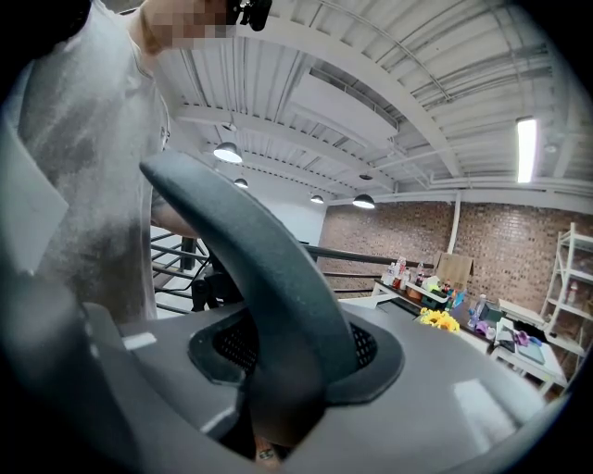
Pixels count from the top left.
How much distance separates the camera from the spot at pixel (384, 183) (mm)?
3416 mm
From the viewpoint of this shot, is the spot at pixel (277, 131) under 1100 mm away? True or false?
false
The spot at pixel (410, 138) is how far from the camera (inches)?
67.8 in
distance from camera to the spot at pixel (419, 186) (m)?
2.941 m
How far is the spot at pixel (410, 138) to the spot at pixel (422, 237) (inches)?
87.3 in
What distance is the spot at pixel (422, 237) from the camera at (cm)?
269.2 cm
